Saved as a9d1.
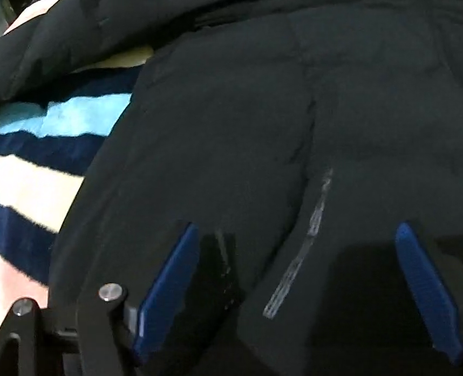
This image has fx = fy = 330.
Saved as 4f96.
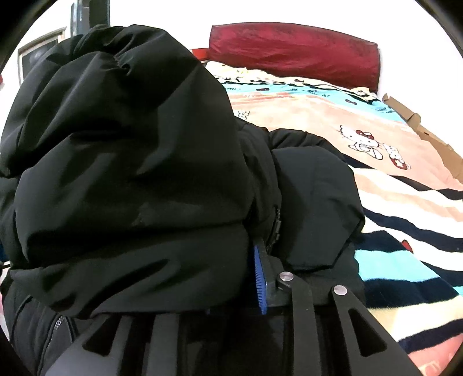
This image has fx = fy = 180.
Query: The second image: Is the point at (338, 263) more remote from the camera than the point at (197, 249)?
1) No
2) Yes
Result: 2
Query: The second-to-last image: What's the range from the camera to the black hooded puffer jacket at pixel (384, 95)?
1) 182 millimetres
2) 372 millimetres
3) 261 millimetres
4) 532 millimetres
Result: 1
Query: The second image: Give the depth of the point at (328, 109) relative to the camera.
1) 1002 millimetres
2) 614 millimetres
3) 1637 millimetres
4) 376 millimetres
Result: 2
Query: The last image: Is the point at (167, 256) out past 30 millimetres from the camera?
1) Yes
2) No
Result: 1
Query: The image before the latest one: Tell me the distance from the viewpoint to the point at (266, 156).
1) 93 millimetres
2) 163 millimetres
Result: 2
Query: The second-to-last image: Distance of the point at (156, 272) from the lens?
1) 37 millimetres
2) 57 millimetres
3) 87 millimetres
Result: 3
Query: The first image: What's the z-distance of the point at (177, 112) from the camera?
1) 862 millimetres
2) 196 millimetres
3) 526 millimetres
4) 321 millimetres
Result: 2
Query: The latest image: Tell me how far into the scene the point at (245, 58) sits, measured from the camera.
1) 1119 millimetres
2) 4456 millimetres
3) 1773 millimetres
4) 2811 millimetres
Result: 1
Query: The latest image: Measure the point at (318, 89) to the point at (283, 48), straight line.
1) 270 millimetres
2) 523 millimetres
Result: 2
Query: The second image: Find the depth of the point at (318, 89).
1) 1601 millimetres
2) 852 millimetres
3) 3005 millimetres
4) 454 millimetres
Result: 2
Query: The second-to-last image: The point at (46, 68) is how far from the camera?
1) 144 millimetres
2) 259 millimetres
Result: 2
